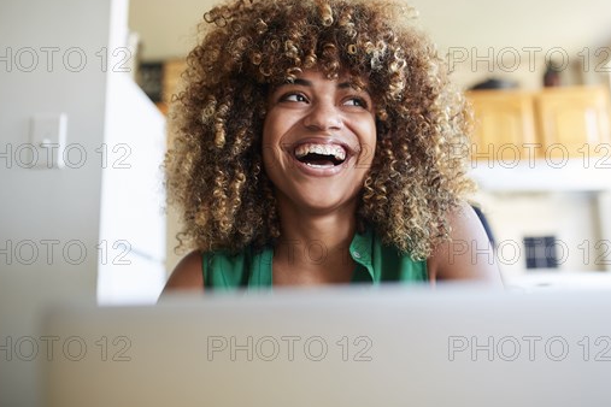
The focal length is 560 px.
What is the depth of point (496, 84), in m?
2.734
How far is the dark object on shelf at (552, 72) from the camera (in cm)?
274.1
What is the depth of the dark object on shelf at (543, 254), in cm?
258.2
